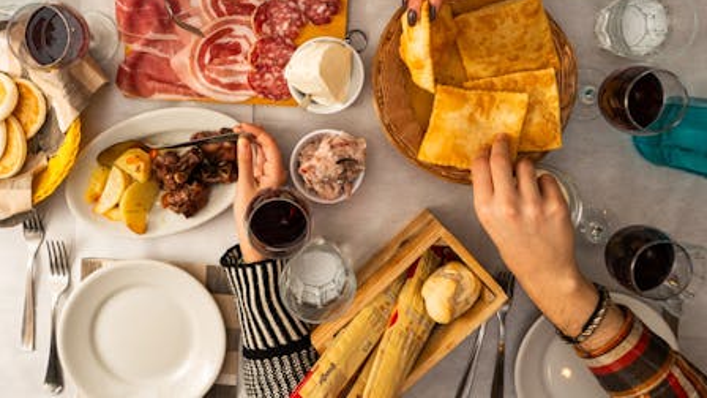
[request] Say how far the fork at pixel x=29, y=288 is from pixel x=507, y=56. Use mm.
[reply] 706 mm.
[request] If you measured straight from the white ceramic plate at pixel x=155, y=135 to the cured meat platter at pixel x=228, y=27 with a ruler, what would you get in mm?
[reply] 177 mm.
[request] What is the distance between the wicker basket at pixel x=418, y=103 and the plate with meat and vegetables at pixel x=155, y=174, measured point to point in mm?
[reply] 361 mm.
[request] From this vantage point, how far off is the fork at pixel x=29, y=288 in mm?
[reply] 1072 mm.
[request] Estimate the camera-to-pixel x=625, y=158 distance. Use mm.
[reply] 1065 mm.
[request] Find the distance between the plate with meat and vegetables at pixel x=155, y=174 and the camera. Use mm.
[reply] 1053 mm.
